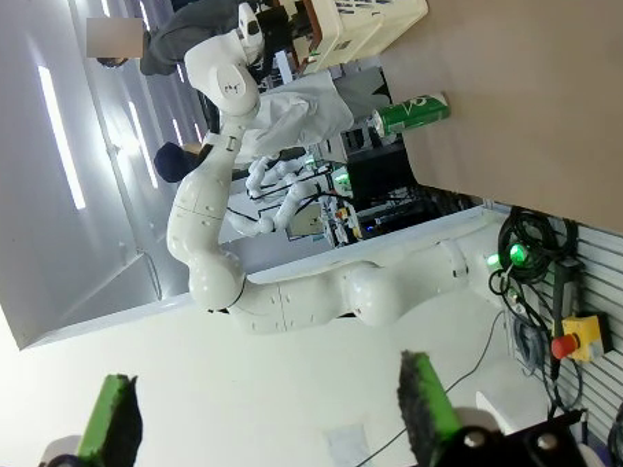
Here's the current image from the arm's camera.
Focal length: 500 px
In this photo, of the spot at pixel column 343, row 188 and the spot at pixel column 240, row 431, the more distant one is the spot at pixel column 343, row 188.
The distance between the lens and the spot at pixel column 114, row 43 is 2.1 m.
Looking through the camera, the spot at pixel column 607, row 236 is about 0.7 m away.
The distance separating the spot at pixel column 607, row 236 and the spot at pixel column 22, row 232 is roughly 2.8 m.
